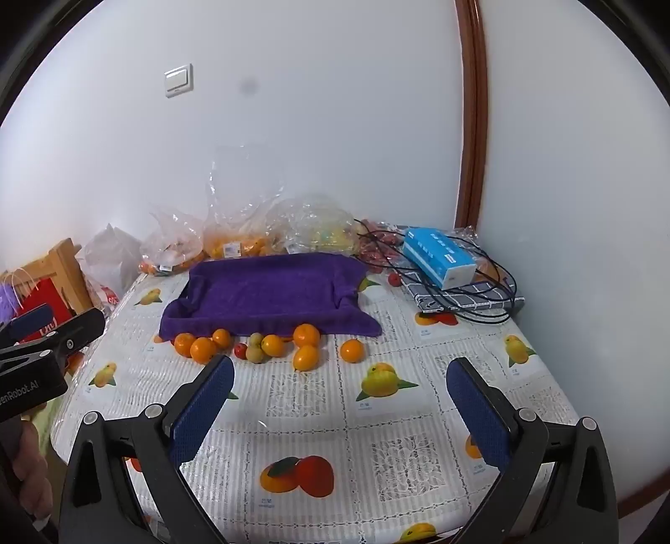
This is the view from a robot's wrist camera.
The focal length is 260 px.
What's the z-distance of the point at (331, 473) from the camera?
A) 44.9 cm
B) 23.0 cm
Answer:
B) 23.0 cm
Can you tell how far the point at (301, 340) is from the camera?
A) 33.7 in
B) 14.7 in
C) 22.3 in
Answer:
B) 14.7 in
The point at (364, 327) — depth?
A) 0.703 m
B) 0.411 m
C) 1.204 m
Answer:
B) 0.411 m
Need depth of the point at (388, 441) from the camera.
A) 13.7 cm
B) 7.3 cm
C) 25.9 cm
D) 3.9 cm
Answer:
C) 25.9 cm
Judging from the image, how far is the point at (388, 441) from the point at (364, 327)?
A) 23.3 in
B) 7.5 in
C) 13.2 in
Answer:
B) 7.5 in
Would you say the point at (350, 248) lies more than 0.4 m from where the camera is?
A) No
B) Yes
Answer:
B) Yes
